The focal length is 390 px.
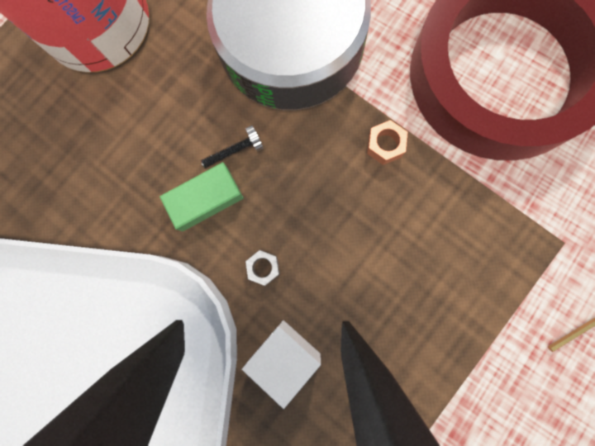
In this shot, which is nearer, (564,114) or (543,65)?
(564,114)

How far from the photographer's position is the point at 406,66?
0.736ft

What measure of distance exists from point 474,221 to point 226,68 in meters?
0.158

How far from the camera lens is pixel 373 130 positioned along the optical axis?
208 mm

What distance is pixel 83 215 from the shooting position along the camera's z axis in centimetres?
22.0

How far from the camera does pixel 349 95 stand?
0.223 metres

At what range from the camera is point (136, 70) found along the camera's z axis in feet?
0.759

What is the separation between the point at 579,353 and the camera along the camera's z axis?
0.650ft

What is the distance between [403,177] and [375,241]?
4.0 cm

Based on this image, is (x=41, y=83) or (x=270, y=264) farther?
(x=41, y=83)

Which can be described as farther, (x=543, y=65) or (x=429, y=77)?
(x=543, y=65)

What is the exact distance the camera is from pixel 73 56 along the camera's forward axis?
8.33 inches

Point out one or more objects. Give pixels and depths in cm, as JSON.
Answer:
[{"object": "block", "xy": [283, 364], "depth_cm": 17.9}, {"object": "nut", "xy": [254, 261], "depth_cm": 20.3}, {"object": "can", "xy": [289, 47], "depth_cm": 19.1}, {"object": "bolt", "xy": [234, 149], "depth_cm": 21.1}]

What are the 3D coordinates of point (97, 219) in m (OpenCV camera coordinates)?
(-0.114, -0.002, 0.220)

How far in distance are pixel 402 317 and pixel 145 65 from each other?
0.681 feet

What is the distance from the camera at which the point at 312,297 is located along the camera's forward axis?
8.18 inches

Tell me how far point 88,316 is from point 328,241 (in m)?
0.136

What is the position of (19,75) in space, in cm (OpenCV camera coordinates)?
(-16.9, -9.0, 23.5)
